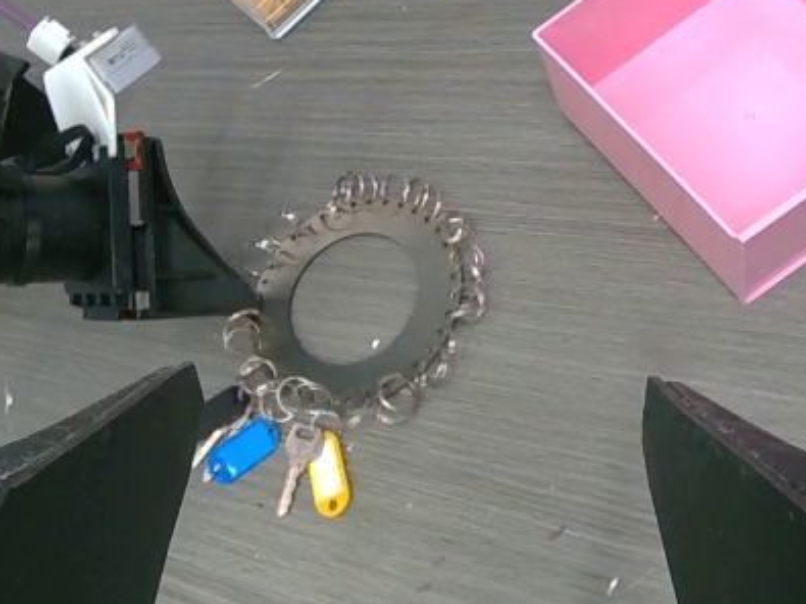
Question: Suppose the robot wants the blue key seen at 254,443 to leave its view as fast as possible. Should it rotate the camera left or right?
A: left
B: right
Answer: B

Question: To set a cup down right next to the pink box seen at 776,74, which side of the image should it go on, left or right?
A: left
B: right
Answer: B

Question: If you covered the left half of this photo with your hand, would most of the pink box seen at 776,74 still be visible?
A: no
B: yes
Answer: B

